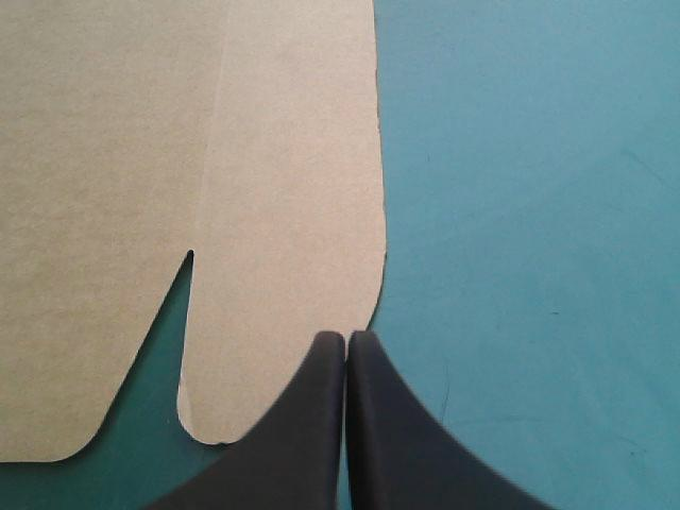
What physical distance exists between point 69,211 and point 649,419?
0.936ft

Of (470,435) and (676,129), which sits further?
(676,129)

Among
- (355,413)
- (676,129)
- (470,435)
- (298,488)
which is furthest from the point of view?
(676,129)

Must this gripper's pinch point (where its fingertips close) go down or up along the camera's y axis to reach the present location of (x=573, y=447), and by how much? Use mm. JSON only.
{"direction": "down", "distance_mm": 54}

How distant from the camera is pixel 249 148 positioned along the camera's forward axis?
29.2 centimetres

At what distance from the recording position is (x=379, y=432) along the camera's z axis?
7.8 cm

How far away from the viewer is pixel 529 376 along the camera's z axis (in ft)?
0.731

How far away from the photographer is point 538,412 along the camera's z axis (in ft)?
0.707

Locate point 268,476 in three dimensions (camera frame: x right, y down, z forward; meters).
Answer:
(-0.009, 0.030, 0.065)

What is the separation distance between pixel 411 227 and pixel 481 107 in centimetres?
9.7

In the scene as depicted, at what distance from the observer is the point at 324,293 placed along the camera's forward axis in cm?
24.6

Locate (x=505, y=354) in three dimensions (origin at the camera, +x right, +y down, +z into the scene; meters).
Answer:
(0.072, 0.054, 0.228)

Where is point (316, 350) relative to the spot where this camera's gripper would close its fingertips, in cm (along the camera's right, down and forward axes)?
(-0.6, -0.8, -1.6)

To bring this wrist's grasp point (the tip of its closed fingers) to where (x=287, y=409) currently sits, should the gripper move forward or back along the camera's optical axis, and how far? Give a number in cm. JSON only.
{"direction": "back", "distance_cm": 3.8}

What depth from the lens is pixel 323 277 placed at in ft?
0.821

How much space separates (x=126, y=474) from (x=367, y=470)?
18.2 cm

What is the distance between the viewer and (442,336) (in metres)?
0.234

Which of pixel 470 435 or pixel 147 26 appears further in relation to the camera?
pixel 147 26

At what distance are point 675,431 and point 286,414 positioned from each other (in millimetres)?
197

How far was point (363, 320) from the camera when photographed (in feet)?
0.782

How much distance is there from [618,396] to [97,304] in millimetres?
233

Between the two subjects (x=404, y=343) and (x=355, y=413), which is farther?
(x=404, y=343)

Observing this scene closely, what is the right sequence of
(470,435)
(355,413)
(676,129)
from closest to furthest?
(355,413) < (470,435) < (676,129)

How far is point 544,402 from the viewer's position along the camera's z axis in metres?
0.218

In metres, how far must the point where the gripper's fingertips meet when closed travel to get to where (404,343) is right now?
0.115

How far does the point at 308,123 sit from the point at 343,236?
7.8cm

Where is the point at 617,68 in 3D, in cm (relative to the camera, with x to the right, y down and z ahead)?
(17.0, -9.9, 32.3)
